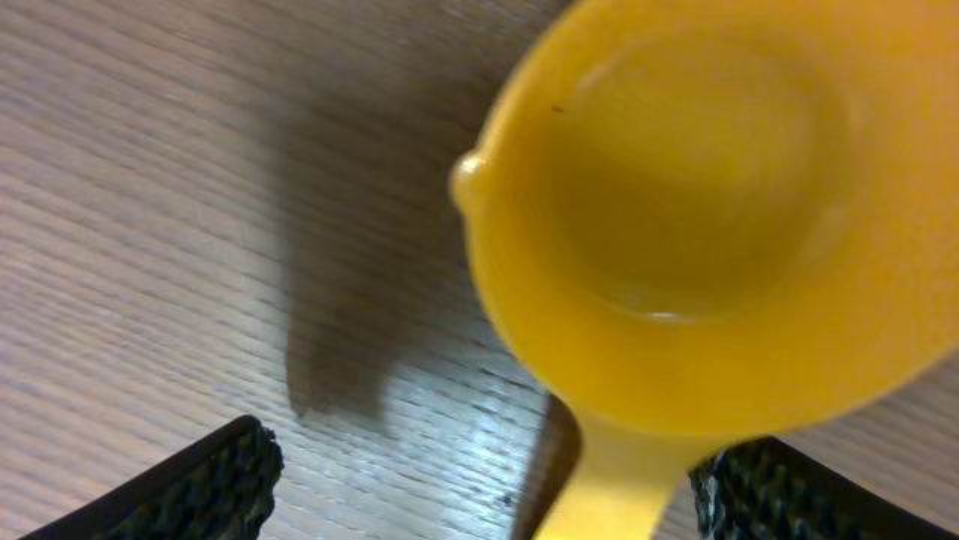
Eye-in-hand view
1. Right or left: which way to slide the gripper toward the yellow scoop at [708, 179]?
Right.
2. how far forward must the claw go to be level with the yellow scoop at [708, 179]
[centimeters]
1.3 centimeters.
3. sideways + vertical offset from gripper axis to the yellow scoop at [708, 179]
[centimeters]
4.1 centimeters to the right / 4.9 centimeters up.
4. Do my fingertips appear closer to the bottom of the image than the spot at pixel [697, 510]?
No.
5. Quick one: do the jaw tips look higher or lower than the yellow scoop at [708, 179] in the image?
Lower.
